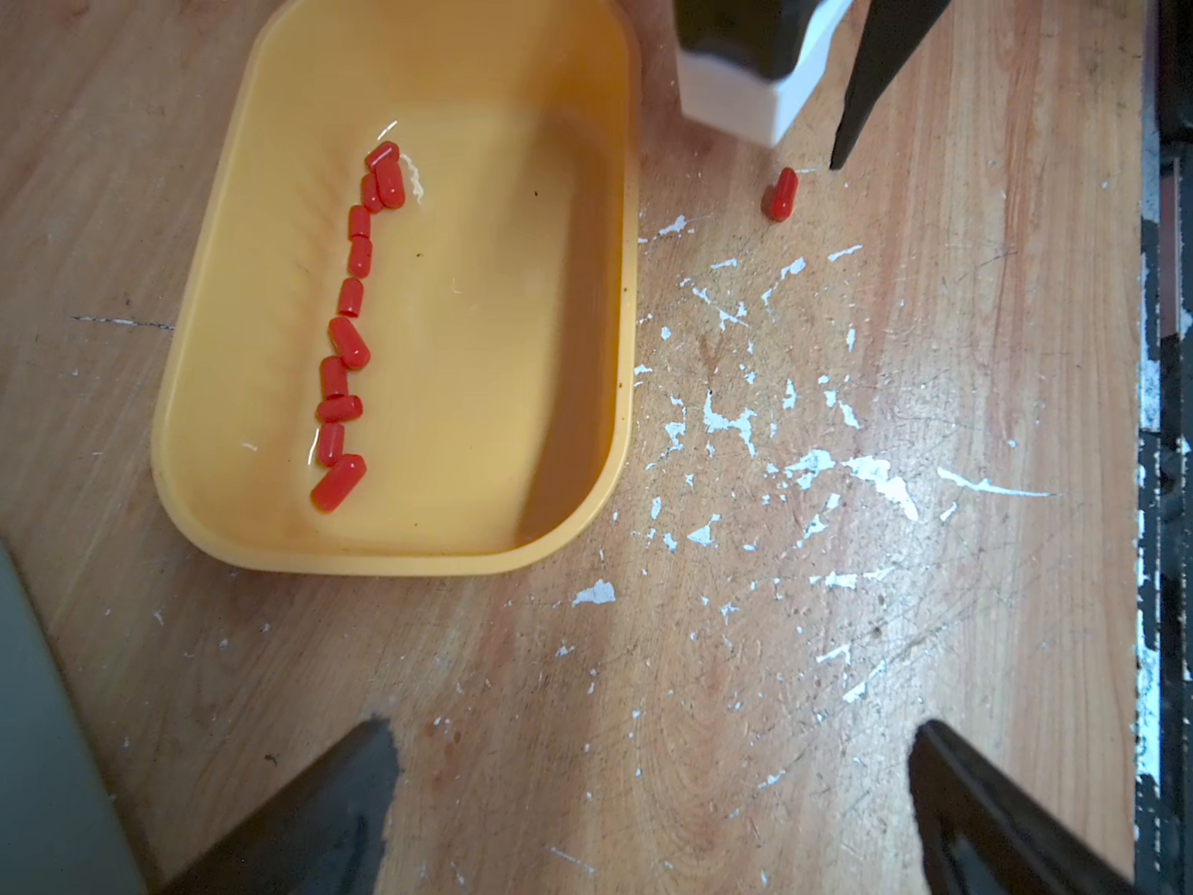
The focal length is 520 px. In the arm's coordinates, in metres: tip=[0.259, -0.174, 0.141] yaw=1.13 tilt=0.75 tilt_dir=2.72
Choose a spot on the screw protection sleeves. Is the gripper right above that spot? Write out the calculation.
Screw protection sleeves: pixel (351, 322)
Where the gripper would land: (649, 672)
Offset right in the picture ≈ -0.146 m
Offset up in the picture ≈ 0.151 m
Picture right, in the arm's axes = (cos(yaw), sin(yaw)) = (cos(1.13), sin(1.13)) = (0.427, 0.904)
Picture up, in the arm's axes = (-sin(yaw), cos(yaw)) = (-0.904, 0.427)
Move = offset right * picture right + offset up * picture up = -0.146 * (0.427, 0.904) + 0.151 * (-0.904, 0.427) = (-0.199, -0.068) m
New position = tip + move = (0.259, -0.174) + (-0.199, -0.068) = (0.060, -0.242) m
Distance to move = sqrt((-0.199)^2 + (-0.068)^2) = 0.210 m
Lined up (within 0.02 m)? 0.210 >= 0.02, so no
